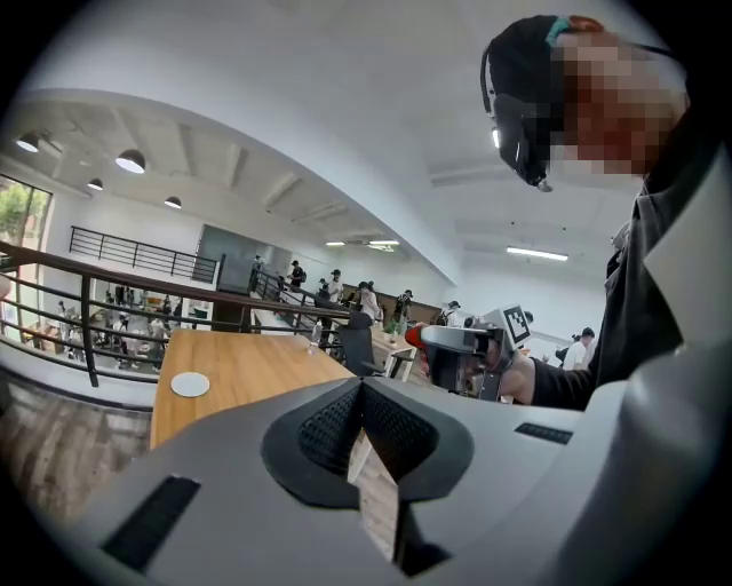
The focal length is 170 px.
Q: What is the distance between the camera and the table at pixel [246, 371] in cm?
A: roughly 66.5cm
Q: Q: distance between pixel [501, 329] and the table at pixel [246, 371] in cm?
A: roughly 91.2cm
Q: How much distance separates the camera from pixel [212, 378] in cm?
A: roughly 52.1cm
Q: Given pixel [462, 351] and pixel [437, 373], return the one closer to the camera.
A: pixel [462, 351]
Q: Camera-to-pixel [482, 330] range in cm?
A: roughly 22.5cm
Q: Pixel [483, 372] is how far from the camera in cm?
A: roughly 22.3cm
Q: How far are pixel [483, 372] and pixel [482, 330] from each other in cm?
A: roughly 6.8cm
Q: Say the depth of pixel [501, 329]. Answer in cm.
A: roughly 22.3cm
